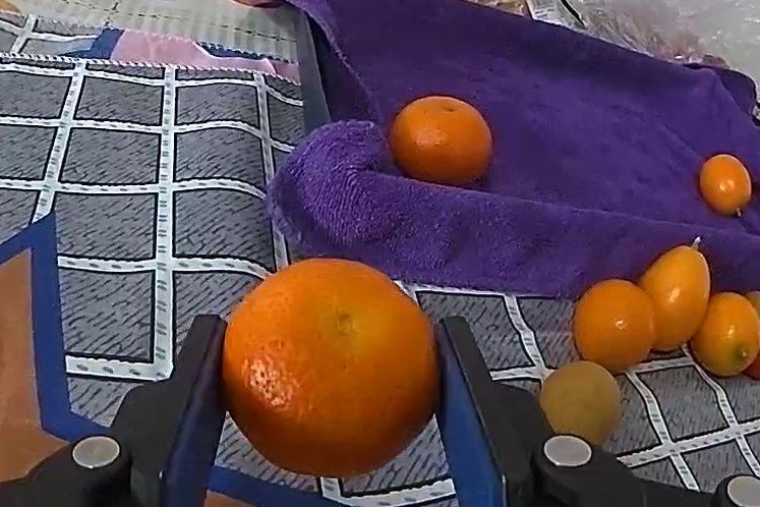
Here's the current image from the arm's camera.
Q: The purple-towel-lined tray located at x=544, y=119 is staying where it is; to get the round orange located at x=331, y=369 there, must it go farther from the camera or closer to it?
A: Farther.
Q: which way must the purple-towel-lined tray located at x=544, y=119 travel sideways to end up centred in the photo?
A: Left.
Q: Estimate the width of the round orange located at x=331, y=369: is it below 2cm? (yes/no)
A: No.
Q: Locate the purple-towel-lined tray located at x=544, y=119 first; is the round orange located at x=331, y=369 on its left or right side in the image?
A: Left.
